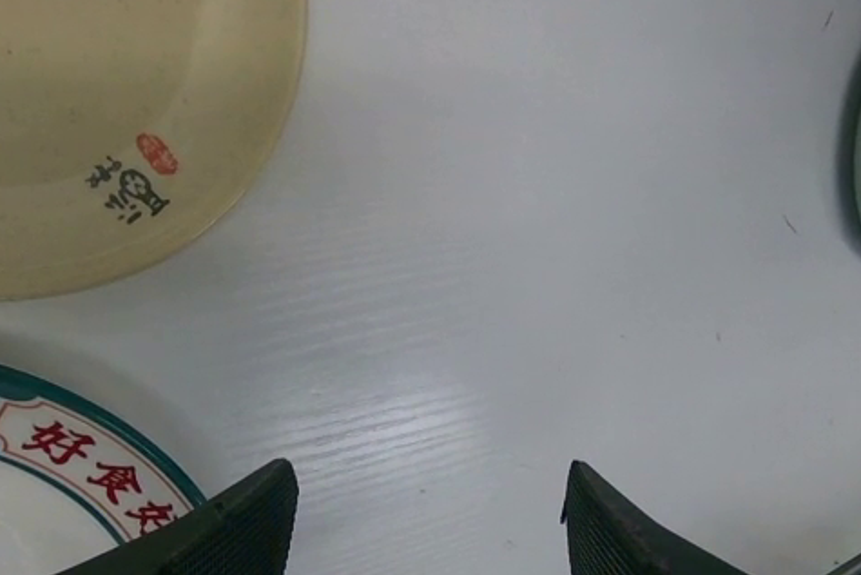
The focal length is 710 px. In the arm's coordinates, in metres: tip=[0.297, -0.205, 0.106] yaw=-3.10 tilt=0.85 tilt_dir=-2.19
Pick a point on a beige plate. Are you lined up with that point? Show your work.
Beige plate: at (57, 97)
Going straight down, the gripper lands at: (263, 384)
Error right in the picture: about -0.050 m
Error up in the picture: about 0.080 m
Picture right, in the arm's axes = (cos(yaw), sin(yaw)) = (cos(-3.10), sin(-3.10)) = (-0.999, -0.042)
Picture up, in the arm's axes = (-sin(yaw), cos(yaw)) = (0.042, -0.999)
Move = error right * picture right + error up * picture up = -0.050 * (-0.999, -0.042) + 0.080 * (0.042, -0.999) = (0.053, -0.078) m
Goal = tip + move = (0.297, -0.205) + (0.053, -0.078) = (0.350, -0.283) m
Distance to move = sqrt(0.053^2 + (-0.078)^2) = 0.094 m
Lined up (within 0.02 m)? 0.094 >= 0.02, so no
